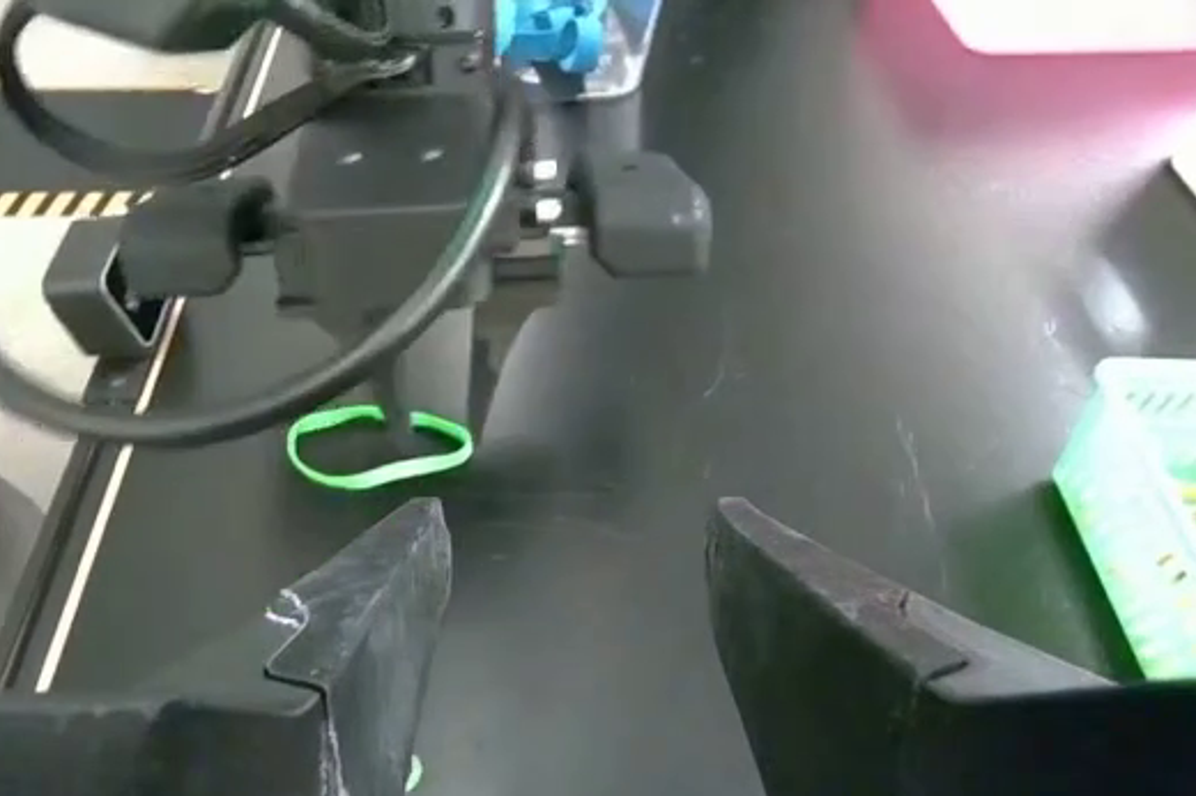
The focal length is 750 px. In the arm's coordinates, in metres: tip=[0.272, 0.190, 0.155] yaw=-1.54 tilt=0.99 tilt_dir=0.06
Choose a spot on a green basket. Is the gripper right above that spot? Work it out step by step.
Green basket: at (1192, 447)
Going straight down, the gripper lands at: (573, 763)
Offset right in the image ≈ 0.241 m
Offset up in the image ≈ 0.107 m
Image right, in the arm's axes = (cos(yaw), sin(yaw)) = (cos(-1.54), sin(-1.54)) = (0.031, -1.000)
Image up, in the arm's axes = (-sin(yaw), cos(yaw)) = (1.000, 0.031)
Move = offset right * image right + offset up * image up = 0.241 * (0.031, -1.000) + 0.107 * (1.000, 0.031) = (0.114, -0.238) m
Target = tip + move = (0.272, 0.190) + (0.114, -0.238) = (0.386, -0.048) m
Distance to move = sqrt(0.114^2 + (-0.238)^2) = 0.264 m
Lined up (within 0.02 m)? 0.264 >= 0.02, so no
